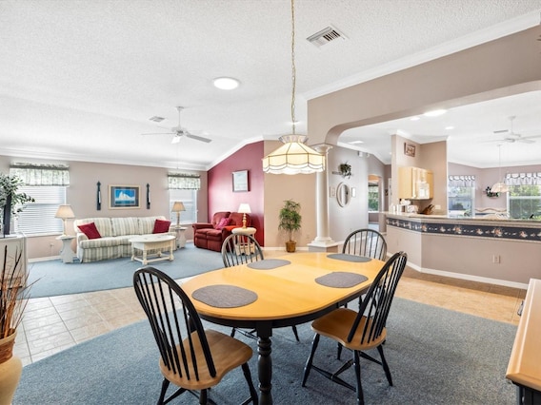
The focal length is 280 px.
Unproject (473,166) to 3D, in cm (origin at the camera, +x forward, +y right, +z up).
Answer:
(1045, 748, 131)

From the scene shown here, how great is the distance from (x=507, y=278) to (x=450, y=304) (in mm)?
1368

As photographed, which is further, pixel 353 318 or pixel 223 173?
pixel 223 173

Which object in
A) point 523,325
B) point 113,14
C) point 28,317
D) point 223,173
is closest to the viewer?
point 523,325

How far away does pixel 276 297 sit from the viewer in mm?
1692

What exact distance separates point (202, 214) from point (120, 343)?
21.1 feet

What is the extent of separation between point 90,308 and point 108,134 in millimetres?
3862

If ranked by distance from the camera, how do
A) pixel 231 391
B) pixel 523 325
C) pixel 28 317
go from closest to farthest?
pixel 523 325 < pixel 231 391 < pixel 28 317

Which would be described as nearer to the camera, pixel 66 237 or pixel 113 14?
pixel 113 14

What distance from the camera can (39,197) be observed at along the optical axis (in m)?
6.17

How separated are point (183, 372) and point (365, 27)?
113 inches

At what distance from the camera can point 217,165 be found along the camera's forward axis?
27.7ft

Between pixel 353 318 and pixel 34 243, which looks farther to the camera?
pixel 34 243

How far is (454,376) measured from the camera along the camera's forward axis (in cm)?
202

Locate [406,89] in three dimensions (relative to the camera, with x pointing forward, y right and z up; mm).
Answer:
(3021, 1446, 1203)

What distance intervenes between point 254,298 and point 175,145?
615 centimetres

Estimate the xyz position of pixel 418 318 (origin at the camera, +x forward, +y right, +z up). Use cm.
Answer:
(298, 156, -122)

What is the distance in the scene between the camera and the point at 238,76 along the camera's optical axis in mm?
3375

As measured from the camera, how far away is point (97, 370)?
6.94ft

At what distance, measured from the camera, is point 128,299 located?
143 inches

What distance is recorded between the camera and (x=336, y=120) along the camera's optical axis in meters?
3.66

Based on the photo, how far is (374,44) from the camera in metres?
2.69

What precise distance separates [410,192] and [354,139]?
196cm
